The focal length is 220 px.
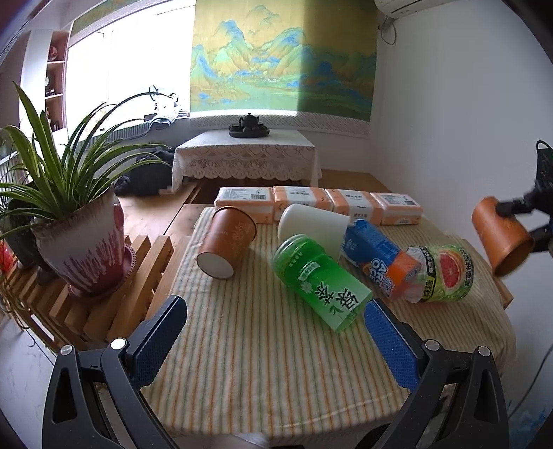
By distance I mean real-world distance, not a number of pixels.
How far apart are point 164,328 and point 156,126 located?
187.2cm

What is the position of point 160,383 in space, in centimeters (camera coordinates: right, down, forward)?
(-11.8, 15.8, 15.1)

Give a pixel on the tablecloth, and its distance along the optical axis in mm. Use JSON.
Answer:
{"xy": [257, 346], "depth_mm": 207}

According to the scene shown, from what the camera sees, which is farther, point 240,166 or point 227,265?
point 240,166

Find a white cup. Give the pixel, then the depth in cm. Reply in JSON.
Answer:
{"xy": [312, 226], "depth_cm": 30.6}

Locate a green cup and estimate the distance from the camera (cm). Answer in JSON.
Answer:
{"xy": [320, 286], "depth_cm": 22.0}

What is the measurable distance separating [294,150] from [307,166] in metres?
0.10

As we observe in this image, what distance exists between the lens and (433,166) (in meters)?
1.02

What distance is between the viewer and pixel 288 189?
1.478 feet

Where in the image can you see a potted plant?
(85, 240)

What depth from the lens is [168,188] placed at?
1.22 m

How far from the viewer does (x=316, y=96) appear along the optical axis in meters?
1.49

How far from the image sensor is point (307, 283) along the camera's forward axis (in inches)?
9.14

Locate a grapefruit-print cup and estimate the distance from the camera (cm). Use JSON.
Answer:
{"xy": [440, 272], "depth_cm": 21.5}

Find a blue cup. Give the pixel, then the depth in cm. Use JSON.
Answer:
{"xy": [377, 254], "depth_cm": 26.8}

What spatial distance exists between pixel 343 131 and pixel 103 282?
1.84 metres

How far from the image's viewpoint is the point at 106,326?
0.21 metres

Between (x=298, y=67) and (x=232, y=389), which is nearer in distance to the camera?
(x=232, y=389)

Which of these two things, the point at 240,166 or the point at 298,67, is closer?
the point at 240,166

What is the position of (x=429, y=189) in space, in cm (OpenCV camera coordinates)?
(93.4, -22.8, 107.8)

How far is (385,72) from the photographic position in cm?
132.2

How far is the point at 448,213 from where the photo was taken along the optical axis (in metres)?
0.92

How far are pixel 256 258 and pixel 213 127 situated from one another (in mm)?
1557
